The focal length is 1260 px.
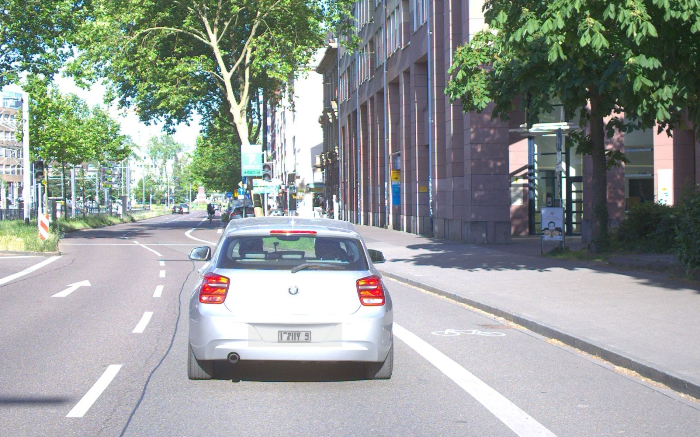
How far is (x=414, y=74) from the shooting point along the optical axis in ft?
189

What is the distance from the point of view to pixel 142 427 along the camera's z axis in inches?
348

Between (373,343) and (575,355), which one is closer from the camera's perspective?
(373,343)

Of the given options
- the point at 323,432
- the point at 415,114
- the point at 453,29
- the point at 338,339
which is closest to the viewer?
the point at 323,432

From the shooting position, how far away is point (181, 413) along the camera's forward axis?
936cm

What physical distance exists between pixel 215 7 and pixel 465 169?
2348cm

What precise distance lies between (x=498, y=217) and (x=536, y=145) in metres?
7.93

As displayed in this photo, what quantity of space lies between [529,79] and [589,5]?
9379 millimetres

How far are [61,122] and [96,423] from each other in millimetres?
63165

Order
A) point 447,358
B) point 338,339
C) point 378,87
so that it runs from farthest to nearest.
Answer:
point 378,87 > point 447,358 > point 338,339

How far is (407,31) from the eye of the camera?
59918 millimetres

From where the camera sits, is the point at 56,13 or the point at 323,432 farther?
the point at 56,13

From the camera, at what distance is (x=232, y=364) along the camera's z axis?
1004cm

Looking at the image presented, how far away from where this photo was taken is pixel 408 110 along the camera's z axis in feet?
208

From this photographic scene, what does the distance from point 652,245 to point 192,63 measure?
37661 millimetres

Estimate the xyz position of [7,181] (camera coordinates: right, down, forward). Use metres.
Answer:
(-13.51, -1.46, 49.81)

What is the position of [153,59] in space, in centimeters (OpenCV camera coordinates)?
(-978, -785, 6274)

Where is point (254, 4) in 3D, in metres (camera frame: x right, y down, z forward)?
(-5.41, -12.00, 71.34)

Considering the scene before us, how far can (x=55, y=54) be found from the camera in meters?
43.7

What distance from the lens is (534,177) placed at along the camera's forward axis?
158 ft

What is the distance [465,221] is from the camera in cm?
4465

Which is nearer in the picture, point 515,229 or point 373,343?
point 373,343

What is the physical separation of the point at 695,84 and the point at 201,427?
43.7 ft
